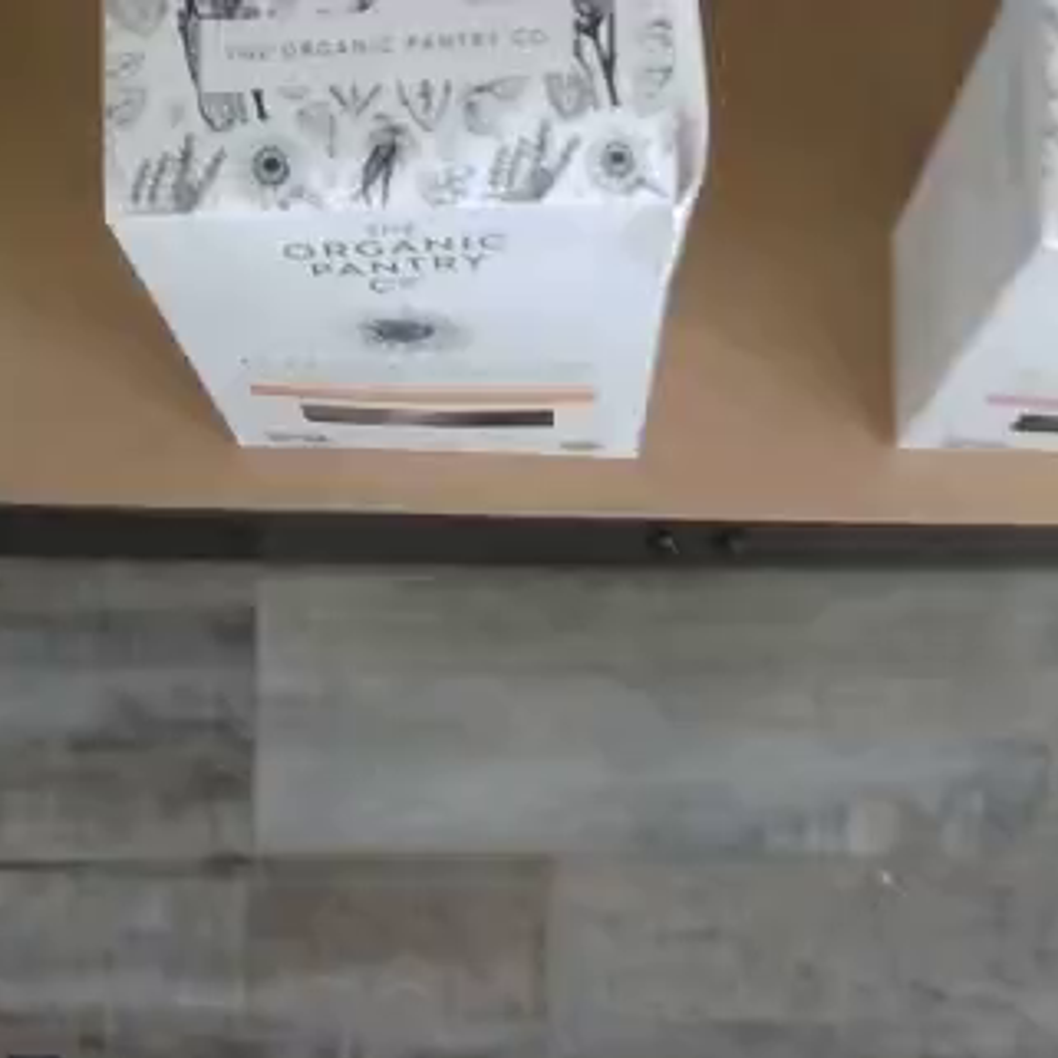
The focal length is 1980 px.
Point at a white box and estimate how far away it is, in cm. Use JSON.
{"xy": [400, 215], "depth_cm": 41.6}
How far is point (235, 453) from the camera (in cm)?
59.3
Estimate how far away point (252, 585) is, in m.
0.665
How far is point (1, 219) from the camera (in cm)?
60.4
